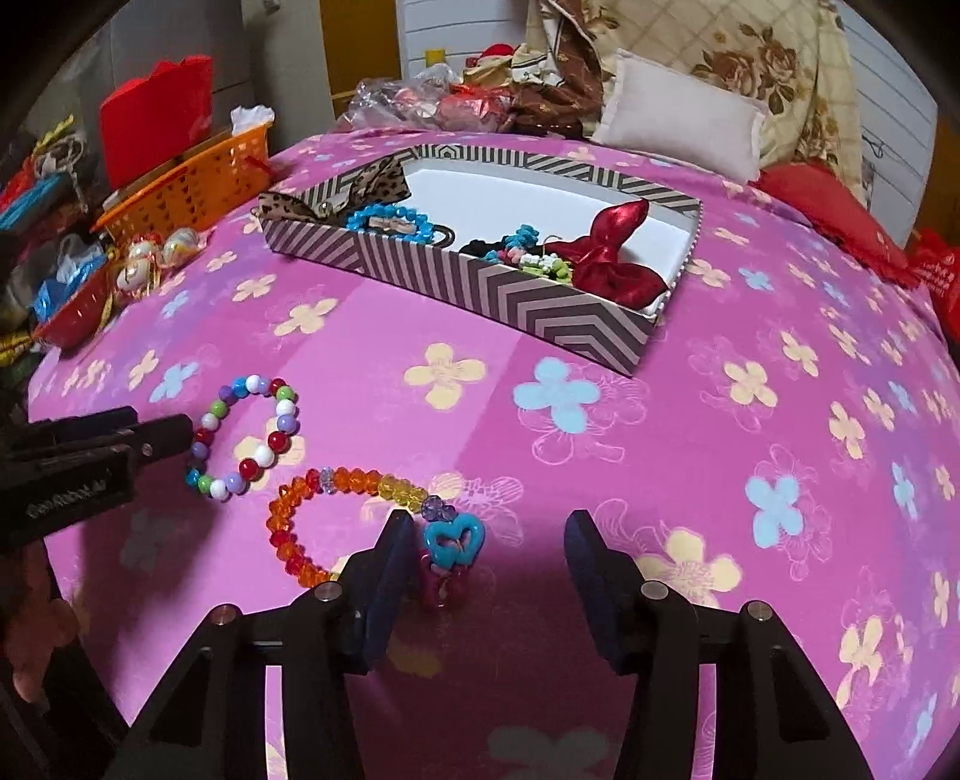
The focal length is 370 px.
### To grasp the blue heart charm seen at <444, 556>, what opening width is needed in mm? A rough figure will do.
20

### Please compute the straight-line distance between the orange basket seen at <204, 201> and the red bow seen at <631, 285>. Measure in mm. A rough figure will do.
580

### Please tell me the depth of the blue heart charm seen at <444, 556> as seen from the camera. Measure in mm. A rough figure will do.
119

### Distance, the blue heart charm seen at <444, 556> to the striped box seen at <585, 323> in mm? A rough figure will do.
115

